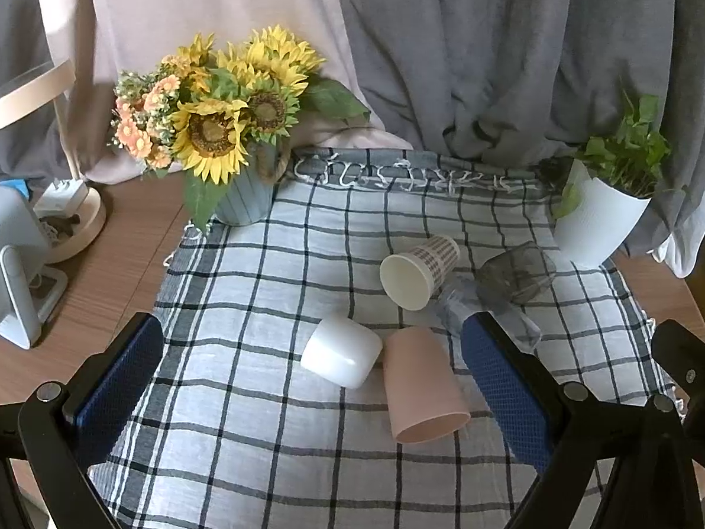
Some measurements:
1. which way would the white plant pot near (589,233) have to go, left or right, to be in the middle of the frame horizontally?
Left
2. When the cloth near (245,465) is moved over to the white plant pot near (589,233), does it end up farther from the camera or closer to it?
Farther
3. Relative to the cloth near (245,465), tell me if the white plant pot near (589,233) is right or left in the image.
Right
4. Given the paper cup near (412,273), is the cloth near (245,465) down or up from it in the picture?
Down
5. In image coordinates, must the white plant pot near (589,233) move up or down to reach the cloth near (245,465)?
Down
